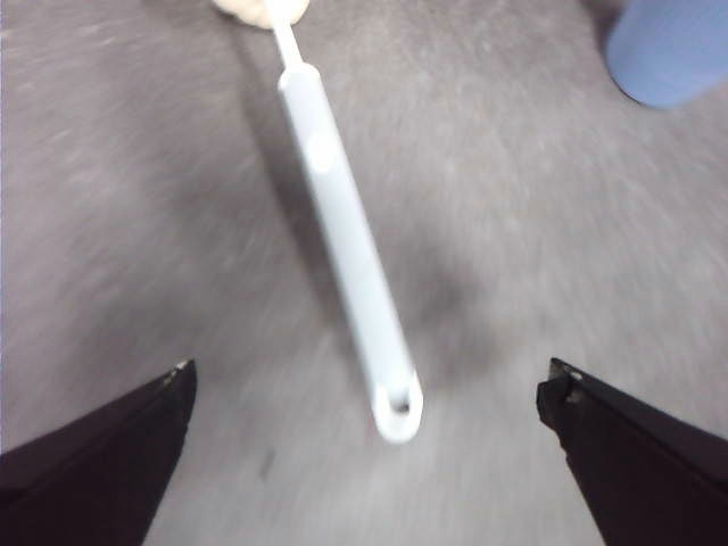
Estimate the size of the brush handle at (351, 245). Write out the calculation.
True size ≈ 17.6 cm
Edges: (299, 64), (408, 439)
Size in the image = √((408 - 299)² + (439 - 64)²) = 391 px
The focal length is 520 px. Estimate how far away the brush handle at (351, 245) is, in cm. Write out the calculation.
Distance = focal length × true size / size in the image = 520 × 17.6 / 391 = 23.4 cm
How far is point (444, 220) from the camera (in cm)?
25.2
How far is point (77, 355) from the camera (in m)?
0.212
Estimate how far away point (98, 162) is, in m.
0.235
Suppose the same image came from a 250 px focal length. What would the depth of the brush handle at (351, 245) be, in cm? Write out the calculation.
Distance = focal length × true size / size in the image = 250 × 17.6 / 391 = 11.3 cm
